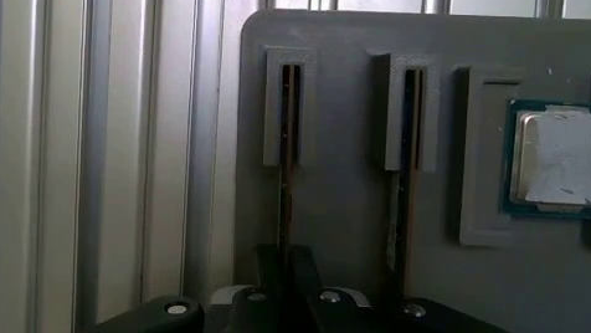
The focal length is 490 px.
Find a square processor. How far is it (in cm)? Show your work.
Pixel: (563, 144)
Edge pixels: (560, 217), (566, 103)
Apparent span = sqrt((566 - 560)^2 + (217 - 103)^2) = 114 px
Real span ≈ 3.7 cm
Distance = focal length * real span / apparent span = 490 * 3.7 / 114 = 15.9 cm
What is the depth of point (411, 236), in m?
0.162
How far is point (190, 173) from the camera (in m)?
0.174
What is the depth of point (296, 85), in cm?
15.9
